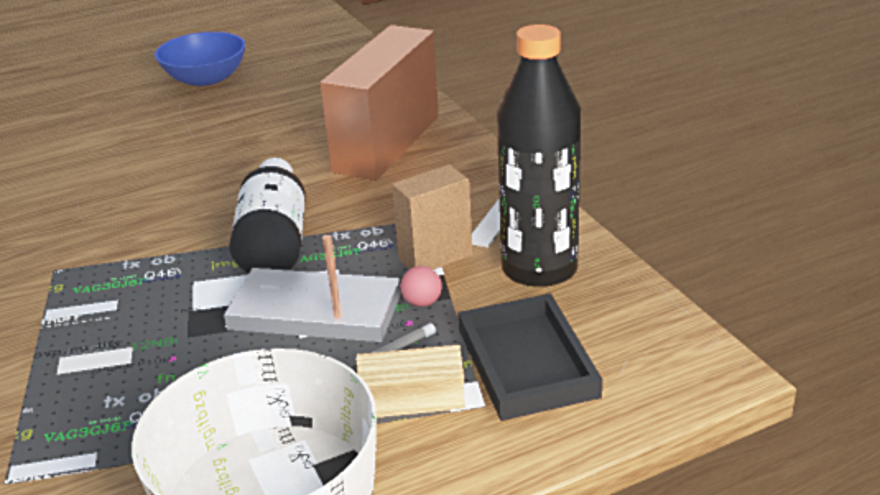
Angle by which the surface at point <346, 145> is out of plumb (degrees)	0
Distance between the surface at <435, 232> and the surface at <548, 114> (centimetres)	14
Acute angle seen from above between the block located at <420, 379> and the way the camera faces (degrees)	88
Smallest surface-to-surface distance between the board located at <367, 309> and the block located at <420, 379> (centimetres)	5
